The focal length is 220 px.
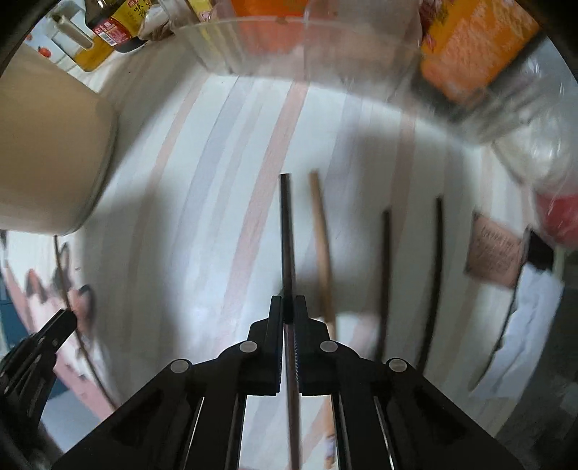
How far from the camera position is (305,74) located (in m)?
0.118

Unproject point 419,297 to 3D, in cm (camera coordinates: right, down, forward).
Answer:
(8.2, 3.2, 12.0)

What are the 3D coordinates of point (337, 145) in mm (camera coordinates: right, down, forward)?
(30, -63, 127)

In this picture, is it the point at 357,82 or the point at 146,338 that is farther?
the point at 146,338

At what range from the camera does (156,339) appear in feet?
0.453

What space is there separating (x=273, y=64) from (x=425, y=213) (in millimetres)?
141

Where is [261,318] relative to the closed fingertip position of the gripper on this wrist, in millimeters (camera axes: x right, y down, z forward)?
(-18, 8, 1)

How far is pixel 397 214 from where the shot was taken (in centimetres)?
12.3

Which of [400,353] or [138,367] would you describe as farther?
[138,367]

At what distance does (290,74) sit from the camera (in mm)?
120

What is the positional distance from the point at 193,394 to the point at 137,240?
5.11 inches

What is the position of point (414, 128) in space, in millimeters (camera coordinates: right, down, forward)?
(87, -82, 122)

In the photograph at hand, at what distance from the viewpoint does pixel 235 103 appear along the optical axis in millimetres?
135

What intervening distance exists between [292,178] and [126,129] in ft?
0.557

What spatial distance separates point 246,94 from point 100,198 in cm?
15.7

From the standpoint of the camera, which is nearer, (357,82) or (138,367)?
(357,82)

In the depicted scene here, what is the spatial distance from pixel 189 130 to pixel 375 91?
0.441ft

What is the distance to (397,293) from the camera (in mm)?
122

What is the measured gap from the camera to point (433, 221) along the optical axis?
120 millimetres

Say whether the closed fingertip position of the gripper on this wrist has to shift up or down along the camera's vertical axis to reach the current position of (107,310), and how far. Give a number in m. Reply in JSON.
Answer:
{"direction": "down", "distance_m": 0.022}

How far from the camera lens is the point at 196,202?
0.445ft

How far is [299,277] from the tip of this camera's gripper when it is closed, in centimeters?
1.9

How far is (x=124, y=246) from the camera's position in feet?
0.467

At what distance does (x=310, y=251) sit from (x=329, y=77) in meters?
0.115

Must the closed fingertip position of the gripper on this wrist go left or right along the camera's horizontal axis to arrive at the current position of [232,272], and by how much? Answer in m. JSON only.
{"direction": "left", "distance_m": 0.036}
